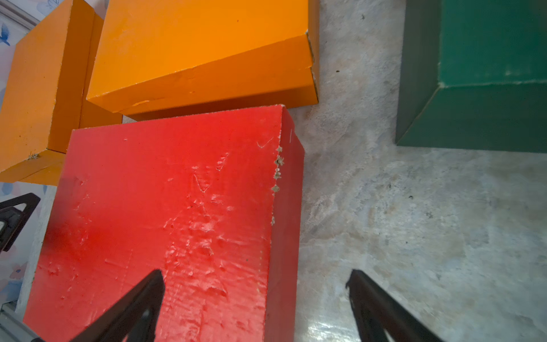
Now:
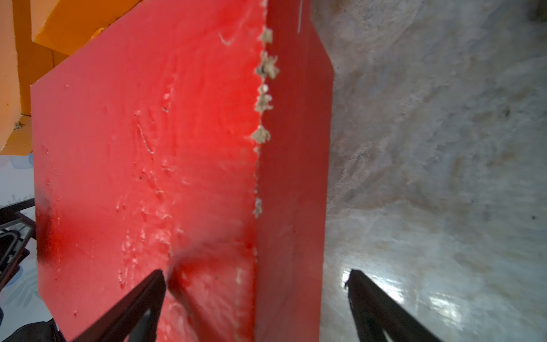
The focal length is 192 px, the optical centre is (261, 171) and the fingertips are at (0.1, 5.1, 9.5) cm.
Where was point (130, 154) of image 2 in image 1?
[184, 191]
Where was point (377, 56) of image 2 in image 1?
[328, 146]
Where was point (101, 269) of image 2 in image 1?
[136, 275]
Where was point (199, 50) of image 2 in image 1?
[244, 145]
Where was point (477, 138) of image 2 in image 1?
[378, 198]
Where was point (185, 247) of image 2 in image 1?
[224, 247]
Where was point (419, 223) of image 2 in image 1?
[354, 247]
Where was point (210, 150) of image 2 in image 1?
[247, 193]
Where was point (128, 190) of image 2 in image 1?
[178, 214]
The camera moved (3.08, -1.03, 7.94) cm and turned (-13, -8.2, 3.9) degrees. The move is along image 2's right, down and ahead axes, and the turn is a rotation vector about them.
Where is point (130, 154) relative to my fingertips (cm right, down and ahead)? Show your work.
Match in image 1: (184, 191)
Lens distortion: small
Without the rotation = (184, 191) rotated by (13, 8.2, -3.9) degrees = (214, 151)
Disparity in x = 214 - 130 = 84 px
Pixels from centre = 214 - 261 = -47 px
Depth = (focal length * move right - pixels from centre * move ahead) / disparity = (192 * 3.08 - (-47) * 7.94) / 84 = (591.36 - (-373.18)) / 84 = 964.54 / 84 = 11.5 cm
Right of the camera = (x - centre x) * depth / focal length = (130 - 261) * 11.5 / 192 = -7.8 cm
Down from the camera = (y - centre y) * depth / focal length = (154 - 171) * 11.5 / 192 = -1.0 cm
Offset = (right, down, depth) - fingertips = (-7.8, -1.0, 11.5) - (0.1, 5.1, 9.5) = (-7.9, -6.1, 2.0) cm
Between the fingers? no
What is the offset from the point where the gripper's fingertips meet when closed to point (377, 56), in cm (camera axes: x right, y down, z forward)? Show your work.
Match in image 1: (328, 146)
Lens distortion: small, but non-square pixels can throw off triangulation
Depth ~ 14.5 cm
Right of the camera ~ 8.8 cm
Down from the camera ~ -8.1 cm
Offset = (right, down, depth) - fingertips = (8.8, -8.1, 14.5) - (0.1, 5.1, 9.5) = (8.7, -13.2, 5.0) cm
Between the fingers? no
